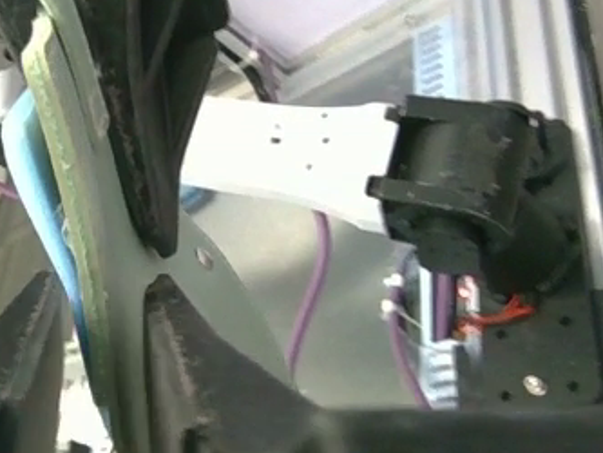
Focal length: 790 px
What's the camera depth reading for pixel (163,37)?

The depth is 0.187 m.

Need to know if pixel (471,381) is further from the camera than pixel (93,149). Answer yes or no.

Yes

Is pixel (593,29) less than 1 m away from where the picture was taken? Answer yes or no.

Yes

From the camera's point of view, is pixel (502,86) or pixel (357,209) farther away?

Pixel (502,86).

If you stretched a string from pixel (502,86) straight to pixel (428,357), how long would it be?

roughly 0.217 m

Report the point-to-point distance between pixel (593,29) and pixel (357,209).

Roughly 0.262 m in a straight line.

